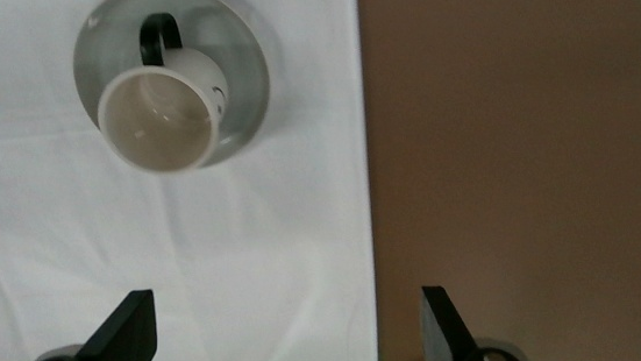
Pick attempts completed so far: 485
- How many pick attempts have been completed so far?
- 485 pick attempts have been completed so far.
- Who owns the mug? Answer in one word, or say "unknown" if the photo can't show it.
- Unknown
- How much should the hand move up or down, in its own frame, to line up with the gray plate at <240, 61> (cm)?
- 9.6 centimeters up.
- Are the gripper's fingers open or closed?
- Open, spread apart
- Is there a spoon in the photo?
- No, there is no spoon in view.
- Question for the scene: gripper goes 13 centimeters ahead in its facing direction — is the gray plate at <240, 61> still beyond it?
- Yes.
